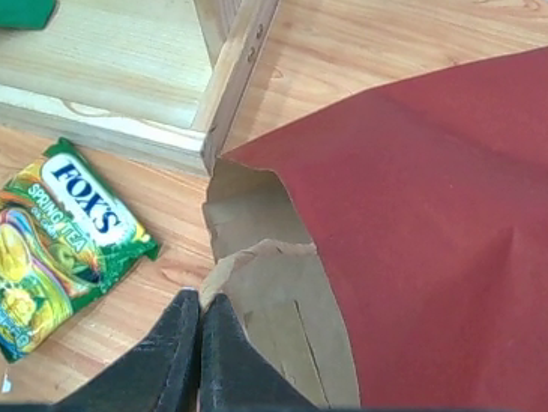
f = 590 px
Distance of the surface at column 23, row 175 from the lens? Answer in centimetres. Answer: 47.1
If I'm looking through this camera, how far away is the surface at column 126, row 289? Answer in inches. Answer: 17.9
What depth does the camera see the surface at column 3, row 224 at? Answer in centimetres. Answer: 45.0
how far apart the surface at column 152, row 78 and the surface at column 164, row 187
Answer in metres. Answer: 0.106
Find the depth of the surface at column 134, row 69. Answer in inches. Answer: 20.7
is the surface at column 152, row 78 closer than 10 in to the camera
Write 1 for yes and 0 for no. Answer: 0
